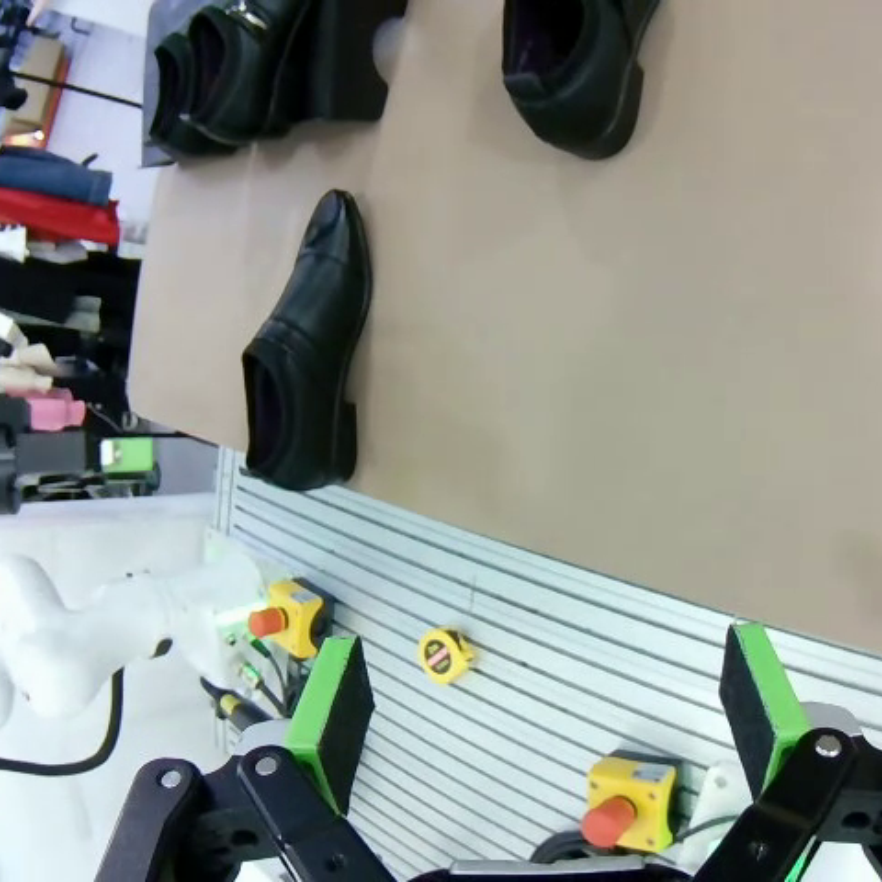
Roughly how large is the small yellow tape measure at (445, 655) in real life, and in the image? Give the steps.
Real span ≈ 5.4 cm
Edges: (430, 633), (458, 674)
Span in pixels = √((458 - 430)² + (674 - 633)²) = 50 px
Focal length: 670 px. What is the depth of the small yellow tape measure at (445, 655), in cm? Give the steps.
Depth = focal length × real span / span in pixels = 670 × 5.4 / 50 = 72.4 cm
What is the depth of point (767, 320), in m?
0.390
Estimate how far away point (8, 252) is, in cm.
120.7
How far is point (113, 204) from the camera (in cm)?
149.6
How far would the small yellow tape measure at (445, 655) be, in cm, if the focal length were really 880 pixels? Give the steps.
Depth = focal length × real span / span in pixels = 880 × 5.4 / 50 = 95.0 cm
